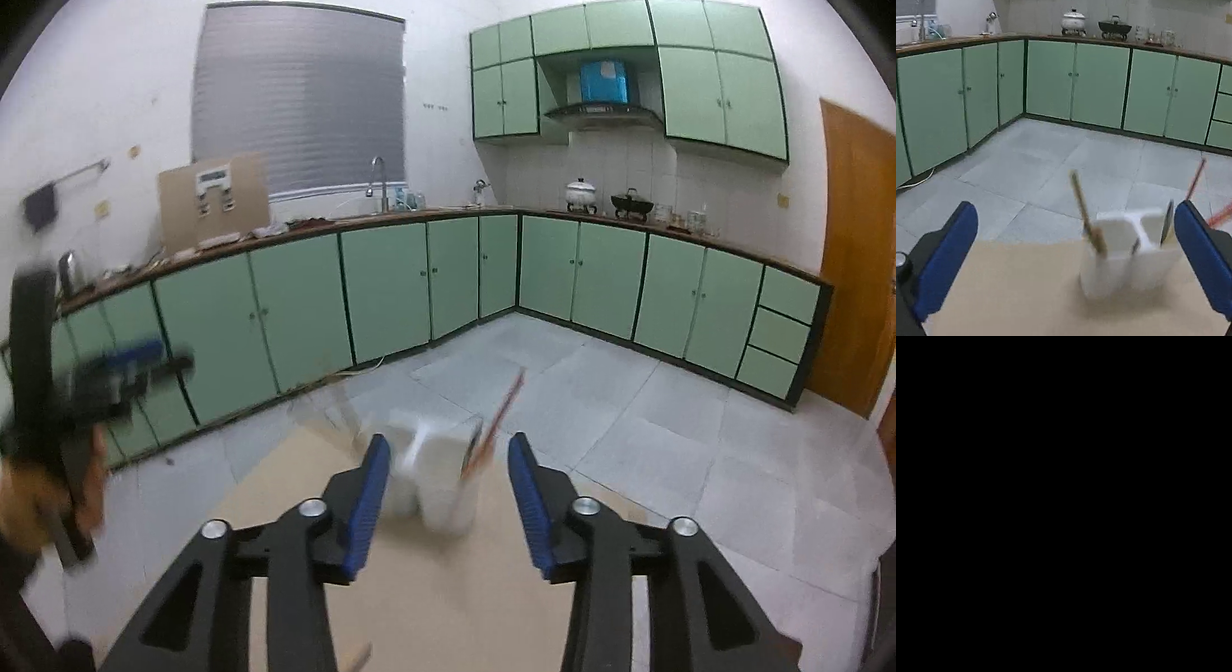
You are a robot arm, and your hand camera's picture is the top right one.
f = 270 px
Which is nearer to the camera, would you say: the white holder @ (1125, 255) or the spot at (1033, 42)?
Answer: the white holder @ (1125, 255)
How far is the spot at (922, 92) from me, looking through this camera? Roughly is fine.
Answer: 133 cm
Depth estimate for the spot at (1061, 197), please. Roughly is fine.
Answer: 151 cm
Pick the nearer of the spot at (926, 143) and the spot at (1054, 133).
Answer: the spot at (926, 143)
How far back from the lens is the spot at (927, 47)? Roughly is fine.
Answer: 126 cm
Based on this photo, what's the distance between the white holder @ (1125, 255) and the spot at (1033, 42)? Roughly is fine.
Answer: 227 cm
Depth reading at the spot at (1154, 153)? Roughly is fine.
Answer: 205 cm
